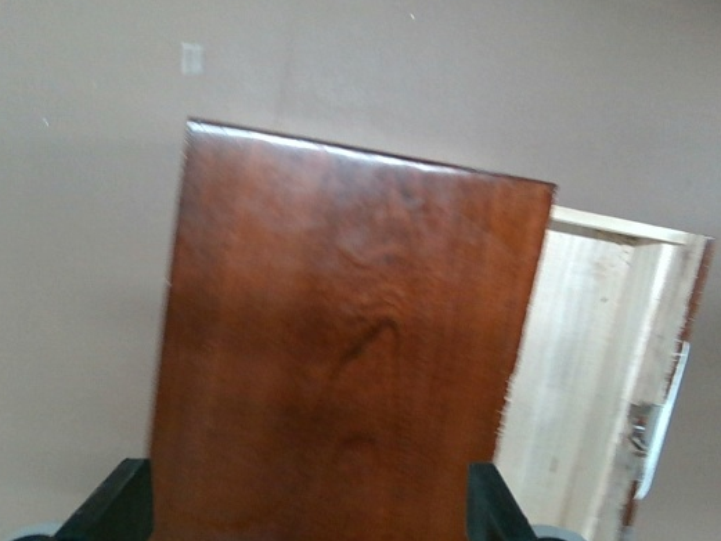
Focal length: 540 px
point (691,356) distance from lens - 62.8 cm.
the box near (339,361) distance to camera - 38.5 cm.
distance from camera to the drawer near (590,361) - 49.7 cm.
real distance the drawer near (590,361) to the box near (339,361) - 25.3 cm.
